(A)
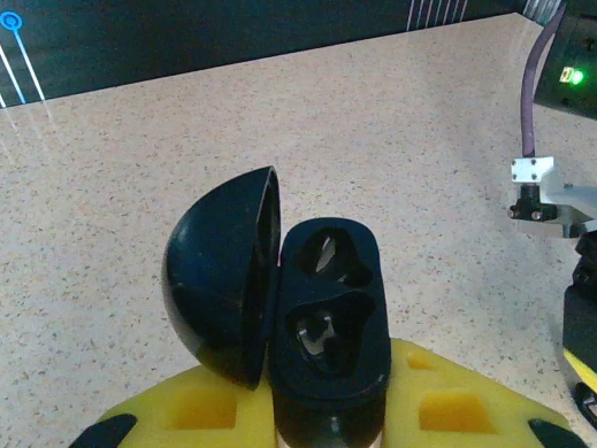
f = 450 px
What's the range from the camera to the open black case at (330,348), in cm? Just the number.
8.0
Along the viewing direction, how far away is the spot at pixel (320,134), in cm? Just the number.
47.2
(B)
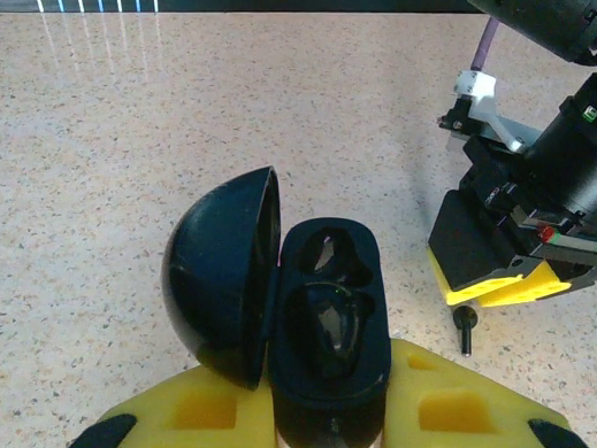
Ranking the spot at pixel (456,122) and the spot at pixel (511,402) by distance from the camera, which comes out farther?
spot at pixel (456,122)
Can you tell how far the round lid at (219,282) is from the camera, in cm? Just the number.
6.5
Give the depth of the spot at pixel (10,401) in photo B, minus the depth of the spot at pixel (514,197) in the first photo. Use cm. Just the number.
-18.8
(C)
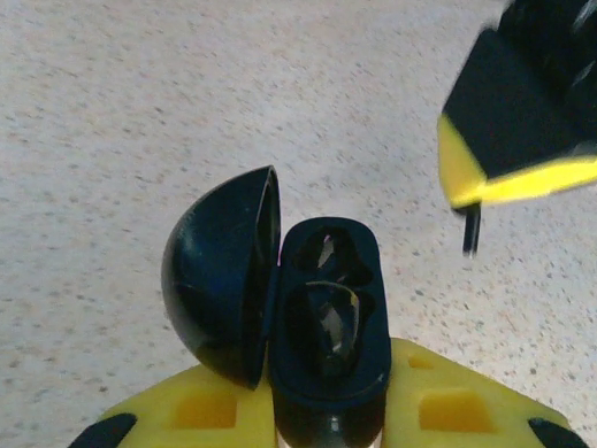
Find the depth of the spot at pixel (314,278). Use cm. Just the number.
8.3
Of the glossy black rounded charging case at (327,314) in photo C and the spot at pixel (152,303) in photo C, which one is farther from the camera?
spot at pixel (152,303) in photo C
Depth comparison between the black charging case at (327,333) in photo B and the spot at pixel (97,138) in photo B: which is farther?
spot at pixel (97,138) in photo B
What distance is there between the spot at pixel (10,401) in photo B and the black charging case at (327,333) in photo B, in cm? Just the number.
23.3
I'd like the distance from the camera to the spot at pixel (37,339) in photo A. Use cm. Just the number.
30.8
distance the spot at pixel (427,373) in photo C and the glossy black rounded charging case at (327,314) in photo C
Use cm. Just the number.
2.0
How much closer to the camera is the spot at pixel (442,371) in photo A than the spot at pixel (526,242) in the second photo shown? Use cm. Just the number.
13.8
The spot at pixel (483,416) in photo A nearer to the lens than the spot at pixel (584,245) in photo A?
Yes
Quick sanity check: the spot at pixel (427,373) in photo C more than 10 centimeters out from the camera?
No
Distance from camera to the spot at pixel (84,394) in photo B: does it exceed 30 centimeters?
No
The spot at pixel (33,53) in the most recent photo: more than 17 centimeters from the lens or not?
Yes
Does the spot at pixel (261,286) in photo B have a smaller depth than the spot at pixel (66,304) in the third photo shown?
Yes
